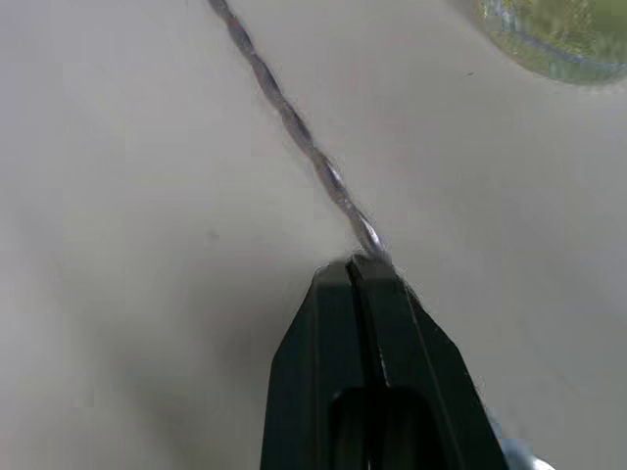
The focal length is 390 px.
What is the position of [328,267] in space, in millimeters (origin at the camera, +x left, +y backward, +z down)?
(-3, -93, 8)

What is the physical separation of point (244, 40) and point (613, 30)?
0.12 m

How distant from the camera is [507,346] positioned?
0.10 metres

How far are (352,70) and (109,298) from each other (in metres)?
0.11

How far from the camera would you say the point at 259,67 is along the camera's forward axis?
0.445 ft

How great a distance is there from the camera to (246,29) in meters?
0.14

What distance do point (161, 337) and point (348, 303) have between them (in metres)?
0.06

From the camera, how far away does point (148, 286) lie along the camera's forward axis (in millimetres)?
108

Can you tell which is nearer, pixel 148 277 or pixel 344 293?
pixel 344 293

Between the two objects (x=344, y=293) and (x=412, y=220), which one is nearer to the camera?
(x=344, y=293)

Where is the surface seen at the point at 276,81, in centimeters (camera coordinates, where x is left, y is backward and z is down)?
(1.3, -13.3, -5.3)

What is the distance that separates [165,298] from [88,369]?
0.03 m

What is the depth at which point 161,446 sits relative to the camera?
3.59 inches

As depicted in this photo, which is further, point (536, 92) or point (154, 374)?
point (536, 92)

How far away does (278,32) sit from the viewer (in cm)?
14.2

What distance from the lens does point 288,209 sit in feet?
0.38

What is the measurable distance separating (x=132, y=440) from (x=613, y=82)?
0.603ft

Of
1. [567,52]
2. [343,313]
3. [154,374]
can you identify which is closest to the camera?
[343,313]

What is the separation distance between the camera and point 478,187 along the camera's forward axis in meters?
0.12

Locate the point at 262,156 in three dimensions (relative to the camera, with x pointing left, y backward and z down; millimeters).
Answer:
(17, -122, -25)

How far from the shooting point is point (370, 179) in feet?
0.39

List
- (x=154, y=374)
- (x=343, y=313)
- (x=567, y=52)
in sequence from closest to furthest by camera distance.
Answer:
1. (x=343, y=313)
2. (x=154, y=374)
3. (x=567, y=52)
